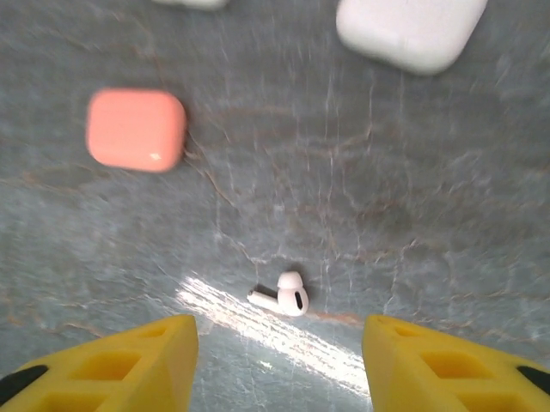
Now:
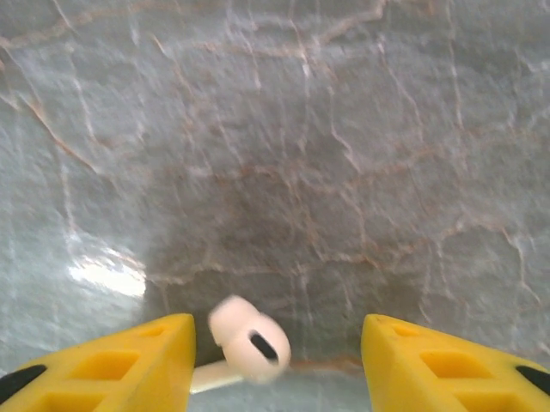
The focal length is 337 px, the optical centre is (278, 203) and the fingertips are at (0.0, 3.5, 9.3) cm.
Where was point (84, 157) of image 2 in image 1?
[227, 198]
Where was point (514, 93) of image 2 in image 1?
[440, 175]
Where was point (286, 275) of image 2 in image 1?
[318, 263]
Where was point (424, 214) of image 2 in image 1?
[392, 236]
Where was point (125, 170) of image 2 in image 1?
[244, 205]
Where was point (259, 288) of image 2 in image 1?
[304, 269]
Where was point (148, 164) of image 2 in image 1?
[255, 203]
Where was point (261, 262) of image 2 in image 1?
[305, 255]
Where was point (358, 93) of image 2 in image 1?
[357, 173]
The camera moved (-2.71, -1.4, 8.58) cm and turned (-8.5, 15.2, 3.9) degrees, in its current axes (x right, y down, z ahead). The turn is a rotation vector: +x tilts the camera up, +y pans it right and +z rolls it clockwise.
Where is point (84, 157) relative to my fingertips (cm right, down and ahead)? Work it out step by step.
Same point in image 1: (227, 198)
Lens distortion: small
Without the rotation = (227, 198) rotated by (8.5, -15.2, -3.9) degrees = (126, 152)
Parallax in x = 126 − 84 = 42 px
Pixels from centre = 126 − 278 = -152 px
Depth = (focal length × move right − pixels from centre × move ahead) / parallax = (337 × (-2.71) − (-152) × 8.58) / 42 = (-913.27 − (-1304.16)) / 42 = 390.89 / 42 = 9.3 cm
Right of the camera = (x − centre x) × depth / focal length = (84 − 278) × 9.3 / 337 = -5.4 cm
Down from the camera = (y − centre y) × depth / focal length = (157 − 203) × 9.3 / 337 = -1.3 cm
Offset = (right, down, depth) − fingertips = (-5.4, -1.3, 9.3) − (0.0, 3.5, 9.3) = (-5.4, -4.8, 0.0) cm
Between the fingers? no
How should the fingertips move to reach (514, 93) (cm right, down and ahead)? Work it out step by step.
Same point in image 1: (440, 175)
Lens distortion: small
Without the rotation = (440, 175) rotated by (8.5, -15.2, -3.9) degrees = (339, 120)
Parallax in x = 339 − 514 = -175 px
Pixels from centre = 339 − 278 = 61 px
Depth = (focal length × move right − pixels from centre × move ahead) / parallax = (337 × (-2.71) − 61 × 8.58) / (-175) = (-913.27 − 523.38) / (-175) = -1436.65 / (-175) = 8.2 cm
Right of the camera = (x − centre x) × depth / focal length = (514 − 278) × 8.2 / 337 = 5.7 cm
Down from the camera = (y − centre y) × depth / focal length = (93 − 203) × 8.2 / 337 = -2.7 cm
Offset = (right, down, depth) − fingertips = (5.7, -2.7, 8.2) − (0.0, 3.5, 9.3) = (5.7, -6.2, -1.1) cm
Between the fingers? no
